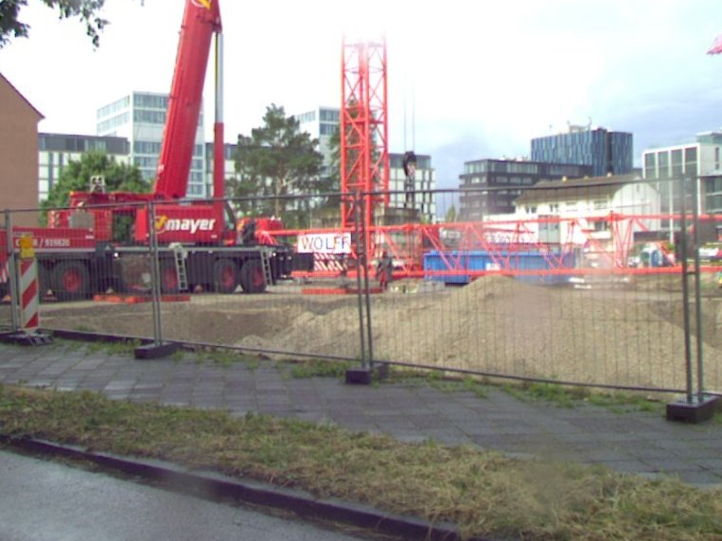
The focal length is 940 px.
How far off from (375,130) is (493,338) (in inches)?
1433

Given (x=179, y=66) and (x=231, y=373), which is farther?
(x=179, y=66)

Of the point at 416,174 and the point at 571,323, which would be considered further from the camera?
the point at 416,174

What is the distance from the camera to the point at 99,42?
44.6 feet

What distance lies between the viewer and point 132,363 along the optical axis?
1175cm

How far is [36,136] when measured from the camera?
5203 cm

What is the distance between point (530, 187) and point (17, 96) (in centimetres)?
4774

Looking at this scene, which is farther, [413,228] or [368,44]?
[368,44]

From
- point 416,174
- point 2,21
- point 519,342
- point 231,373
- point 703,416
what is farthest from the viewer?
point 416,174

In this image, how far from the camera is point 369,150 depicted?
5514 centimetres

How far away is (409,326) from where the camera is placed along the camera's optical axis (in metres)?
25.0

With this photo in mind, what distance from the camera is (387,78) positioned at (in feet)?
186

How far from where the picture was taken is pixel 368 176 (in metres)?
55.1

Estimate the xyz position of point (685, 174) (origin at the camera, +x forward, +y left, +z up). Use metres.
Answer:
(8.03, -2.67, 0.79)

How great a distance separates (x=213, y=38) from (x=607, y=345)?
22745mm

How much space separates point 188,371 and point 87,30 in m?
5.63

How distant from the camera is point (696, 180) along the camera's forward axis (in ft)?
26.1

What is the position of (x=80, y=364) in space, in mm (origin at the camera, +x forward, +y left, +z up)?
(11648, 3515, -1141)

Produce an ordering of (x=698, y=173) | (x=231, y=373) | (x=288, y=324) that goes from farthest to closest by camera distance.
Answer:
(x=288, y=324)
(x=231, y=373)
(x=698, y=173)

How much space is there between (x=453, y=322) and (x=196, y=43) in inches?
788

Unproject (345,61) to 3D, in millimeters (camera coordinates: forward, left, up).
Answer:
(56639, 975, 12272)

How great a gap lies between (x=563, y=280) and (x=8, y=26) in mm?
33820

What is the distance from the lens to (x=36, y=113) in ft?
171
